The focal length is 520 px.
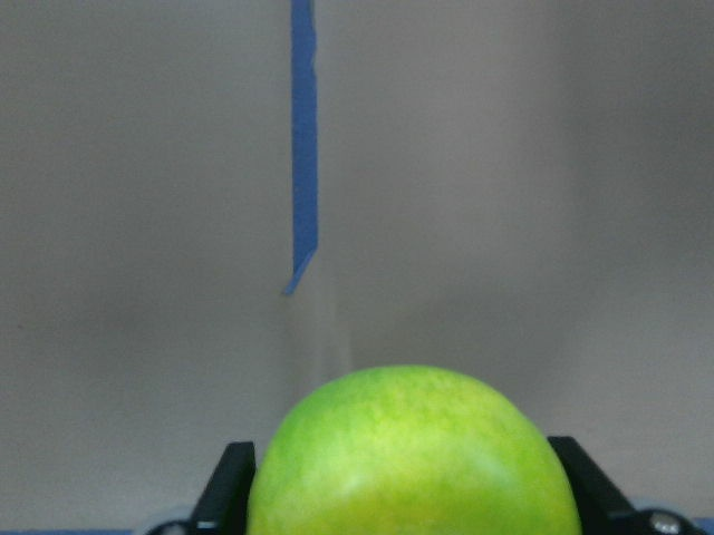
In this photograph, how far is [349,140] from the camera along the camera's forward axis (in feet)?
0.659

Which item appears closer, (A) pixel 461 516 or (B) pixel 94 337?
(A) pixel 461 516

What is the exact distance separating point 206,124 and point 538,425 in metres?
0.176

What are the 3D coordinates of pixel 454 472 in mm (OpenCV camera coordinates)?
(22, 46, 116)

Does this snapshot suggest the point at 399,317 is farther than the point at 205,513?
Yes

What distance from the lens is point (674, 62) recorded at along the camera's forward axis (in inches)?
7.85

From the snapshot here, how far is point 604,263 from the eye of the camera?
0.204 m

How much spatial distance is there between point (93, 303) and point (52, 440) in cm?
5.8

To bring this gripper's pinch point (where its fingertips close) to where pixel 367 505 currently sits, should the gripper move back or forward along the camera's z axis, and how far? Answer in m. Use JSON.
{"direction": "back", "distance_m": 0.045}

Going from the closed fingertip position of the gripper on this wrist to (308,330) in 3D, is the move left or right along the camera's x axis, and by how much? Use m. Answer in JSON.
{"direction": "left", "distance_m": 0.032}

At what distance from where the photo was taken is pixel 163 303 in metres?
0.204

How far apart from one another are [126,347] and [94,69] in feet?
0.355

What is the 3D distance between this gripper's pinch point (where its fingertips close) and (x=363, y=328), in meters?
0.057

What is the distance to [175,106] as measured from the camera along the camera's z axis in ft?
0.654

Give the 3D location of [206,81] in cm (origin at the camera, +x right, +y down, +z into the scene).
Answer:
(-5.8, -7.2, 19.9)

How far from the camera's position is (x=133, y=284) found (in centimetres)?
20.3

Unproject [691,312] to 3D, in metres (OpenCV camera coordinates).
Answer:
(0.132, 0.017, 0.205)

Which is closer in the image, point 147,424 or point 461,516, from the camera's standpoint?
point 461,516

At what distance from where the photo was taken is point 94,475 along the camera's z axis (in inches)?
8.15

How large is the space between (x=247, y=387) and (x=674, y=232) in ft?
0.589

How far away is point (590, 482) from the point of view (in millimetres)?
120

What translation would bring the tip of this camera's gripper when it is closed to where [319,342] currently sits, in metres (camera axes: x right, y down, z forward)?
(-0.027, -0.029, 0.045)

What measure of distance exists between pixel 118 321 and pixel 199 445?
5.9 cm

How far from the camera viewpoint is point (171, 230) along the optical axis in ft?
0.663

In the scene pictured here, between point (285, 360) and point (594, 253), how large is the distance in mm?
129
